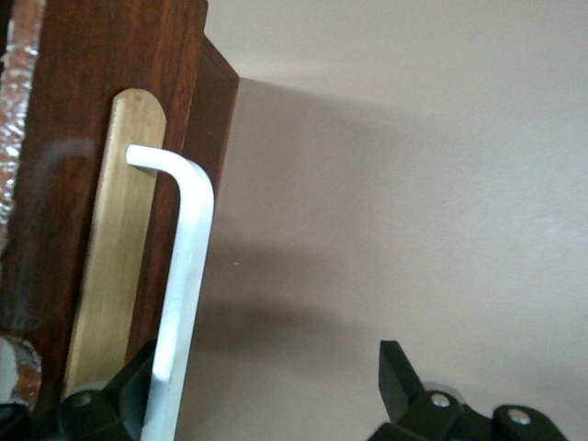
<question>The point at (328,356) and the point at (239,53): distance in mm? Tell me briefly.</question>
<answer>Best guess: 250 mm.</answer>
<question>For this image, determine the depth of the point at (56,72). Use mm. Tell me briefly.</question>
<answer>Approximately 103 mm.</answer>
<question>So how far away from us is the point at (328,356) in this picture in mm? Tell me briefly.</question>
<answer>Close to 267 mm.</answer>
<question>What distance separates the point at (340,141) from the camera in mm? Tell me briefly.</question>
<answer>Roughly 270 mm.</answer>
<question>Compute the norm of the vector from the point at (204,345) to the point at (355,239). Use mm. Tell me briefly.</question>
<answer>Estimated: 149 mm.</answer>
